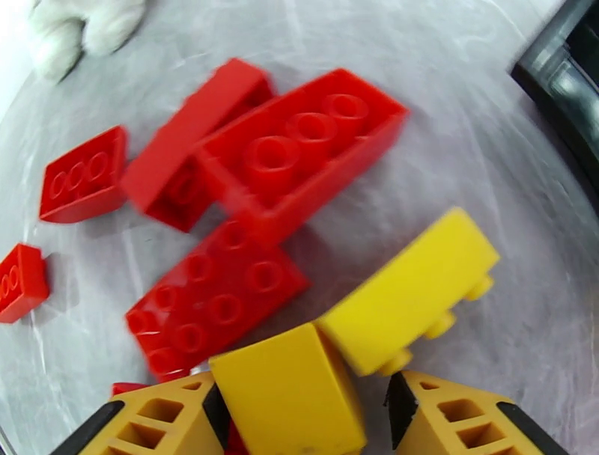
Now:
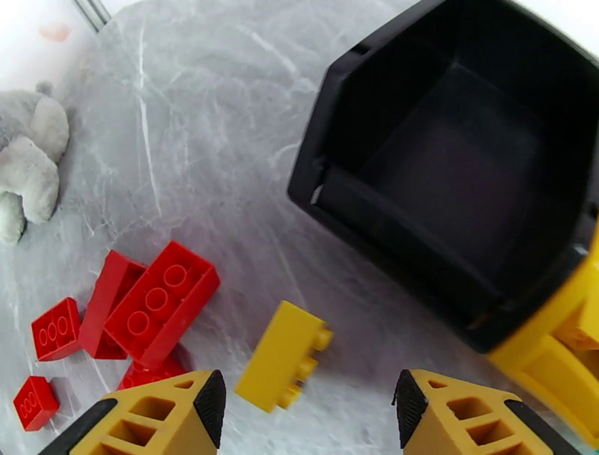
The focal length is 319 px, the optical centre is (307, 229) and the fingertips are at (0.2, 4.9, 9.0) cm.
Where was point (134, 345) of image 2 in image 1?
[256, 186]
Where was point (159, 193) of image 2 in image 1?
[301, 31]
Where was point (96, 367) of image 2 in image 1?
[128, 242]
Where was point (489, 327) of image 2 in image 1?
out of view
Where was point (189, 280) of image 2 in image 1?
[371, 117]
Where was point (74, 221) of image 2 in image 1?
[154, 51]
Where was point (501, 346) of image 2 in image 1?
out of view
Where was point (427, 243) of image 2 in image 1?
out of view
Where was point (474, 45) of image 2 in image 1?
out of view
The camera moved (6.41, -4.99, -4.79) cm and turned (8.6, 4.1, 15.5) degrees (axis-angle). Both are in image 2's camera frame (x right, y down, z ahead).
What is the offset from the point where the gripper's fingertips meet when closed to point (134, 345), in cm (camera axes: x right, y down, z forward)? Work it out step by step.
In image 1: (256, 186)
Lens distortion: too large to triangulate
Estimated depth ≈ 12.8 cm
Right of the camera ≈ -8.4 cm
Down from the camera ≈ 5.6 cm
From the fingertips = (right, down, depth) − fingertips = (-8.4, 5.6, 12.8) − (0.2, 4.9, 9.0) = (-8.6, 0.7, 3.8) cm
Between the fingers? no
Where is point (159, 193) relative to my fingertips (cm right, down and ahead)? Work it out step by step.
In image 1: (301, 31)
Lens distortion: too large to triangulate
Estimated depth ≈ 19.9 cm
Right of the camera ≈ -10.2 cm
Down from the camera ≈ -2.5 cm
From the fingertips = (right, down, depth) − fingertips = (-10.2, -2.5, 19.9) − (0.2, 4.9, 9.0) = (-10.4, -7.4, 10.9) cm
Between the fingers? no
